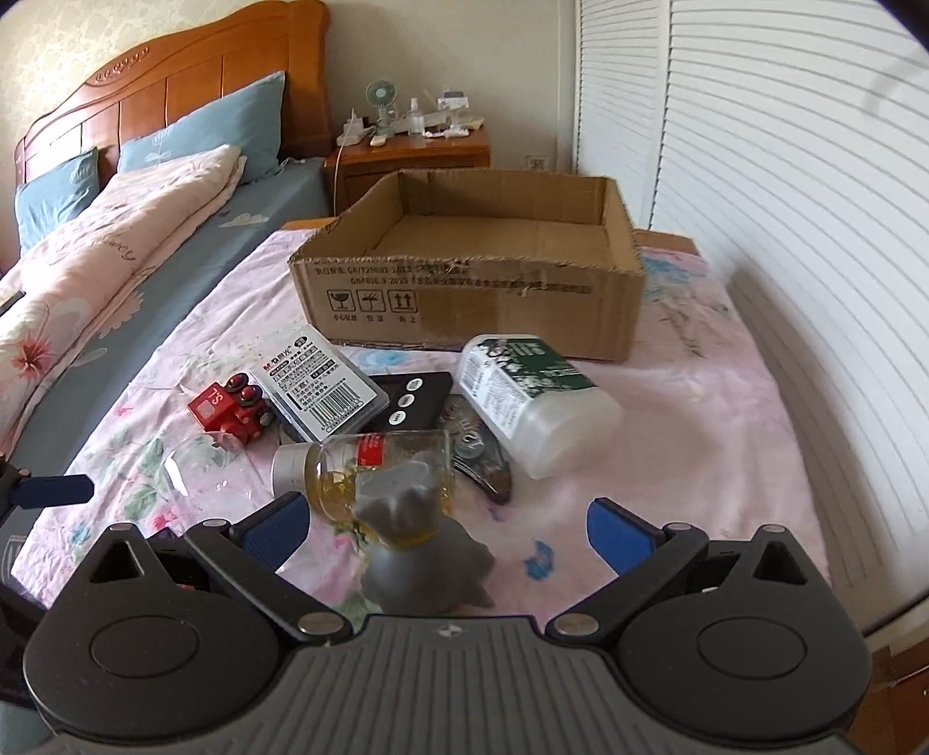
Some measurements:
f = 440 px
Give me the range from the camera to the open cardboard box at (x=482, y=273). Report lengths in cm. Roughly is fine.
27 cm
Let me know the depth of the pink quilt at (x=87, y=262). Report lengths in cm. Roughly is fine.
57 cm
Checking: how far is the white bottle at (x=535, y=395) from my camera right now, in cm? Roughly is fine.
21 cm
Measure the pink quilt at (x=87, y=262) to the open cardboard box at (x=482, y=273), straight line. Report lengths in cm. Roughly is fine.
78 cm
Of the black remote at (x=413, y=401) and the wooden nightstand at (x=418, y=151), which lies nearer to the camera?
the black remote
